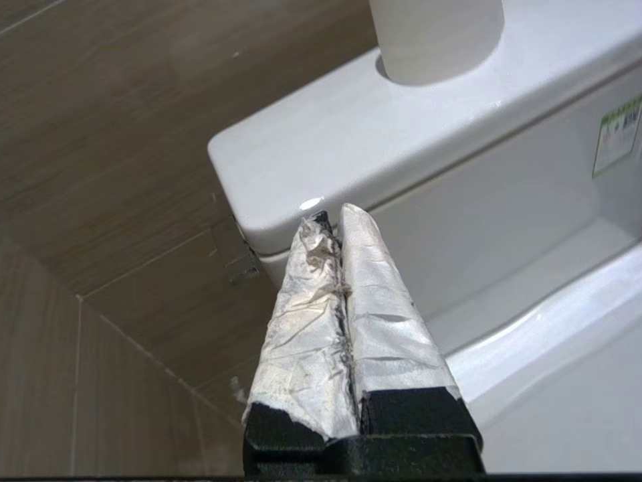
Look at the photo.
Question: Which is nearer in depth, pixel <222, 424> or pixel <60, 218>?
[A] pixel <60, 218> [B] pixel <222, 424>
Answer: A

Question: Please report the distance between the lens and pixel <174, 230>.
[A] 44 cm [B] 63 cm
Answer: B

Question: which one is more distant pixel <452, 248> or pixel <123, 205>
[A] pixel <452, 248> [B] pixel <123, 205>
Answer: B

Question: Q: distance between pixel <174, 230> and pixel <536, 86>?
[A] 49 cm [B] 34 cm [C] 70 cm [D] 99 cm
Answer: A

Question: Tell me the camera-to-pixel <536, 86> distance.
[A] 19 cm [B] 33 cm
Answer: B

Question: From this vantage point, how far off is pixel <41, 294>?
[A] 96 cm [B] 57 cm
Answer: B

